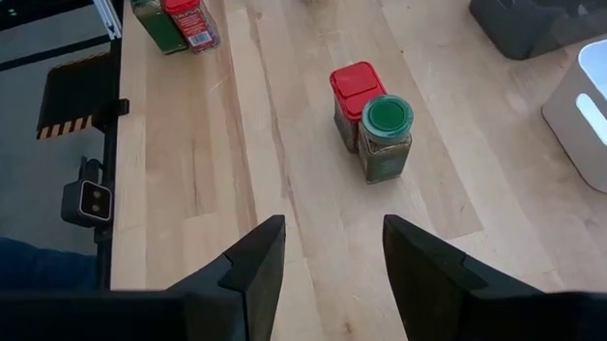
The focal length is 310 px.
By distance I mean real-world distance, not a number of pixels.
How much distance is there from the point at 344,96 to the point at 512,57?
0.821ft

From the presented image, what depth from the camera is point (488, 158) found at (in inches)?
13.93

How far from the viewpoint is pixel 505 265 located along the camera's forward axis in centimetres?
30.8

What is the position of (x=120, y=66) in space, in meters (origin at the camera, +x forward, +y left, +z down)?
(0.505, 0.298, -0.170)

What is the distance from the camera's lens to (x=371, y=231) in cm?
34.1

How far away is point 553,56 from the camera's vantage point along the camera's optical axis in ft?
1.290

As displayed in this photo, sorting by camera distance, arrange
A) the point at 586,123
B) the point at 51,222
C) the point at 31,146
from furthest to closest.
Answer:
the point at 31,146
the point at 51,222
the point at 586,123

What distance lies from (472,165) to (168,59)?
18.15 inches

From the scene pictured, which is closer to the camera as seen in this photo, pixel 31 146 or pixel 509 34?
pixel 509 34

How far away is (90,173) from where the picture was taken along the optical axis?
1.301ft

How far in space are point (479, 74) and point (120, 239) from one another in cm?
49.8

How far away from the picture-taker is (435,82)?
1.326 feet

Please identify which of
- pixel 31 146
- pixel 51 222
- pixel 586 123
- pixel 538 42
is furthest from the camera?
pixel 31 146

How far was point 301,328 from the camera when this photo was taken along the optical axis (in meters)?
0.313

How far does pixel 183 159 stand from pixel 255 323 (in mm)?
381

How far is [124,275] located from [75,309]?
39.1 centimetres

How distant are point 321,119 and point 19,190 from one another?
178.0 centimetres

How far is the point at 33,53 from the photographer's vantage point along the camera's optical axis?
190.6cm

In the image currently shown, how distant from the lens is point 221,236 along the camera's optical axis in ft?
1.196

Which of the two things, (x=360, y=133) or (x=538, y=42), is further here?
(x=538, y=42)

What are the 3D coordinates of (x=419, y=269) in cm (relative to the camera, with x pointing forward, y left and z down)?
(7.7, -2.9, 2.5)

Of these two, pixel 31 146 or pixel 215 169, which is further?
pixel 31 146

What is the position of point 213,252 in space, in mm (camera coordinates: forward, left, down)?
(358, 104, 94)
